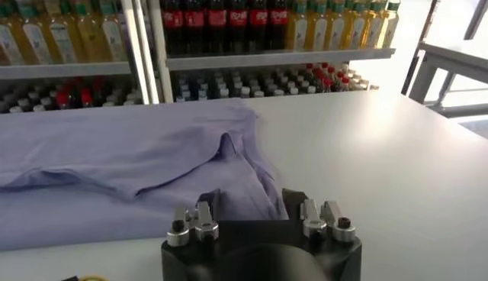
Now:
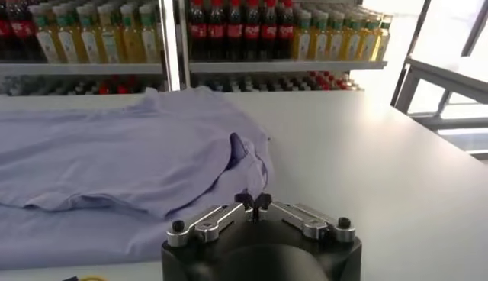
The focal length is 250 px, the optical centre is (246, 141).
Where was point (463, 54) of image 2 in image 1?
[466, 37]
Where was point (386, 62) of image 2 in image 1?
[393, 50]
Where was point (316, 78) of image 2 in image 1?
[313, 70]
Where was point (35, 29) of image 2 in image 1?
out of view
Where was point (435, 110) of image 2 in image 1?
[437, 98]
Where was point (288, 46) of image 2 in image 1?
[282, 35]
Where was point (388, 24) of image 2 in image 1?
[396, 5]
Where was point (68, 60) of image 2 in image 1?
[10, 61]
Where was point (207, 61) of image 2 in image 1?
[186, 56]
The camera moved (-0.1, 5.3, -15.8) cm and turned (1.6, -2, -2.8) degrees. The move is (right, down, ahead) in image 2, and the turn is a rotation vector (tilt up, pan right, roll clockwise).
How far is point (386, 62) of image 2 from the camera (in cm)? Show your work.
In image 1: (393, 50)
Lens distortion: small
With the camera's turn undone = (393, 50) rotated by (-1.6, 2, 2.8) degrees = (408, 64)
Parallax in x = 408 - 386 = 22 px
Pixels from centre = 408 - 246 = 162 px
Depth = (focal length * move right - pixels from centre * move ahead) / parallax = (250 * (-0.1) - 162 * (-15.8)) / 22 = (-25 - (-2559.6)) / 22 = 2534.6 / 22 = 115.2 cm
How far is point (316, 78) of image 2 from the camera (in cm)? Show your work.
In image 1: (313, 70)
Lens distortion: small
With the camera's turn undone = (313, 70) rotated by (-1.6, 2, 2.8) degrees = (325, 80)
Parallax in x = 325 - 316 = 9 px, too small to triangulate
Estimated depth: about 129.0 cm
